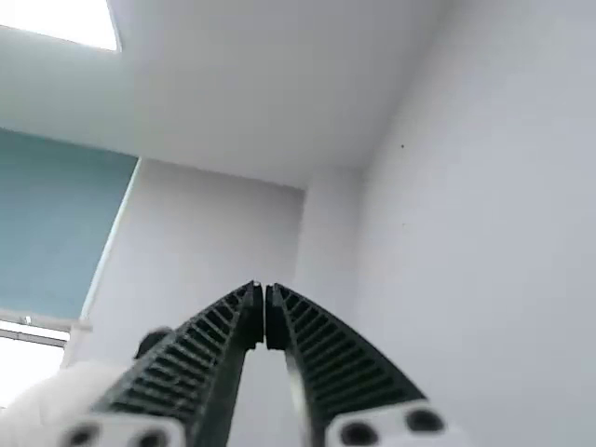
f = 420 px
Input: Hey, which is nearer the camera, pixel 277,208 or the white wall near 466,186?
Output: That would be the white wall near 466,186.
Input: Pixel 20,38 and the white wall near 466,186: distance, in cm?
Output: Best guess: 148.9 cm.
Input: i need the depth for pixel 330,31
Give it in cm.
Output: Close to 126.0 cm.
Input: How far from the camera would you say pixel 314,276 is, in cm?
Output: 154.9 cm from the camera.
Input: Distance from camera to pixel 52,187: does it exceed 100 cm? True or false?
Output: True
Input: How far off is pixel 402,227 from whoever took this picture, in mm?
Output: Close to 1204 mm.
